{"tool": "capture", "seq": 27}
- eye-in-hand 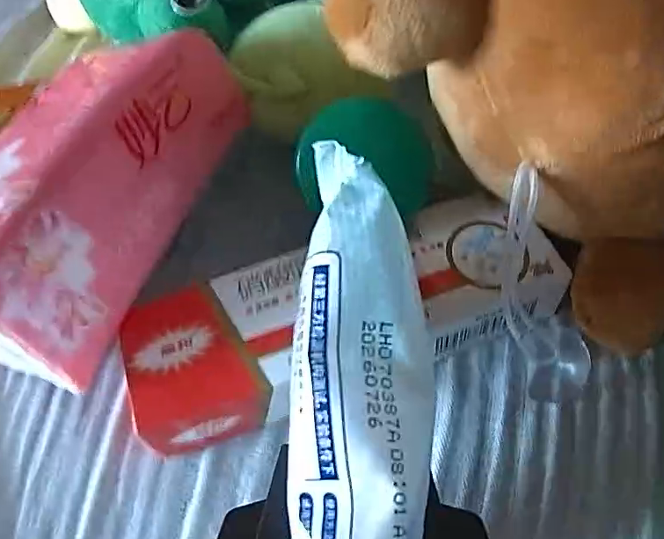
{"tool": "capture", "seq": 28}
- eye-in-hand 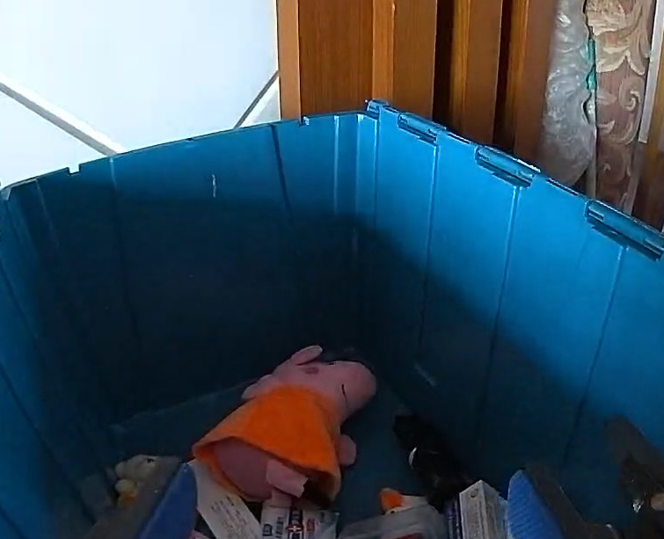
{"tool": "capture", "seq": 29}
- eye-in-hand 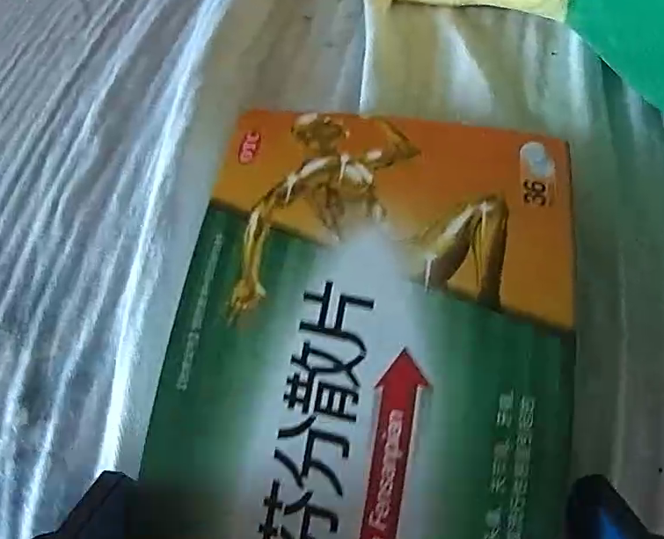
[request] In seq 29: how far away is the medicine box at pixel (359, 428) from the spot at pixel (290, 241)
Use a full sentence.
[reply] distance from the spot at pixel (290, 241) to the medicine box at pixel (359, 428) is roughly 0.047 m
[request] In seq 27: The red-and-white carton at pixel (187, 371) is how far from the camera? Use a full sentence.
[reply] The picture puts the red-and-white carton at pixel (187, 371) at a depth of 0.147 m.
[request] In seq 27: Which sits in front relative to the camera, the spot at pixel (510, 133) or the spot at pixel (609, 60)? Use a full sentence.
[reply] When the spot at pixel (510, 133) and the spot at pixel (609, 60) are compared by distance to the camera, the closer is the spot at pixel (609, 60).
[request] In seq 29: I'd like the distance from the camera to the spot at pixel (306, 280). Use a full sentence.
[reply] The spot at pixel (306, 280) appears at a camera distance of 0.123 m.
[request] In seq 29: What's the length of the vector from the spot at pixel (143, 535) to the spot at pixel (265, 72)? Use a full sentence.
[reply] The actual distance between the spot at pixel (143, 535) and the spot at pixel (265, 72) is close to 0.167 m.
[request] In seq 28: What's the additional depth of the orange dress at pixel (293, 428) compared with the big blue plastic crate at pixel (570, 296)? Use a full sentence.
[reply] The front-to-back separation from the big blue plastic crate at pixel (570, 296) back to the orange dress at pixel (293, 428) is 0.091 m.
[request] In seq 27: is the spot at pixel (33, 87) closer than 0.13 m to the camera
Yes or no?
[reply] No
